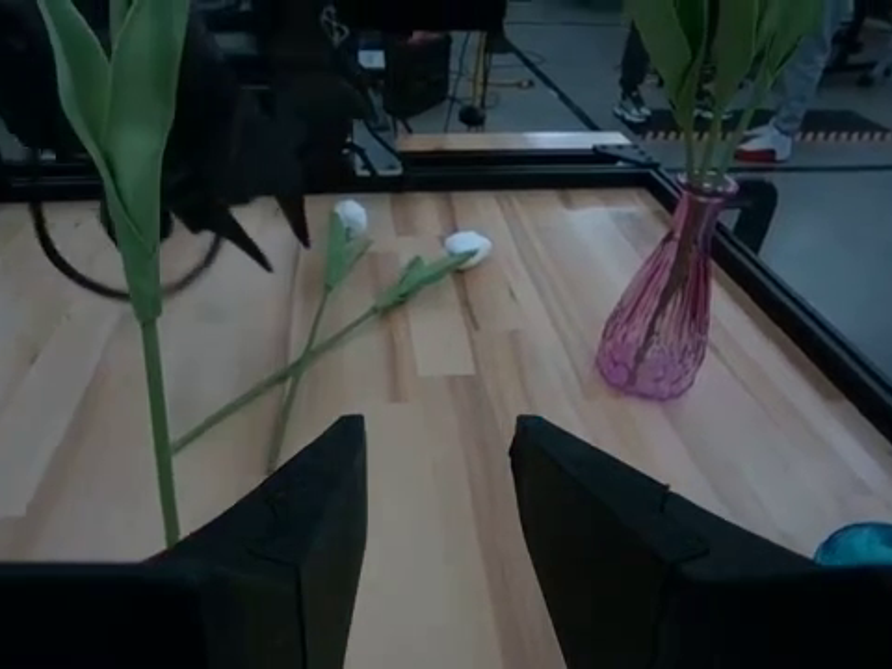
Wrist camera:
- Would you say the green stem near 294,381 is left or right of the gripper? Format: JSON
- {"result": "left"}
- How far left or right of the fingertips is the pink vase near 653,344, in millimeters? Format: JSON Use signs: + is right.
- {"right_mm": 161}
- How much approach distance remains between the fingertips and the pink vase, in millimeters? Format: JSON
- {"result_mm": 271}
